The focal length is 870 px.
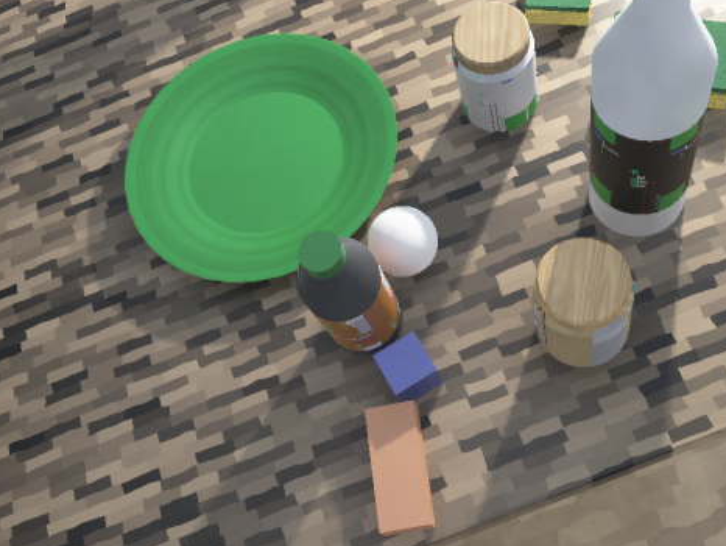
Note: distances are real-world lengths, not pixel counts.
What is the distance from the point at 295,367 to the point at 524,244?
211 mm

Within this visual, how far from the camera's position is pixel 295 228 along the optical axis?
748 millimetres

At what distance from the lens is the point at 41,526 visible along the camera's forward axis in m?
0.706

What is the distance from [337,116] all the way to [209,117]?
0.124m

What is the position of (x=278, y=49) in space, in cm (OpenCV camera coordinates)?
(-8.0, -21.0, 81.2)

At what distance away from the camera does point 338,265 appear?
0.578 metres

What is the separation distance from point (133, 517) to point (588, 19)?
1.857 ft

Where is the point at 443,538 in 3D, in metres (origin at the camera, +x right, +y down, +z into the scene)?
(0.058, 0.192, 0.632)

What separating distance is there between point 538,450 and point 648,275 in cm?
16.2

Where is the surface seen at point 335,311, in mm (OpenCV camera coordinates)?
(-19, 26, 604)

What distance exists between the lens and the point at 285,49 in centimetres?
81.0

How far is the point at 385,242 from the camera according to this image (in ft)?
2.203

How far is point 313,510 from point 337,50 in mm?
404

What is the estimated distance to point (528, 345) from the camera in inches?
26.37

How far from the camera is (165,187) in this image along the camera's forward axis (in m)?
0.789

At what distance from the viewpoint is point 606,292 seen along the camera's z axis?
57.0 cm

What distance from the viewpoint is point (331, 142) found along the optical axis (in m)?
0.776

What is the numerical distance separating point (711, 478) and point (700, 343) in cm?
86.1
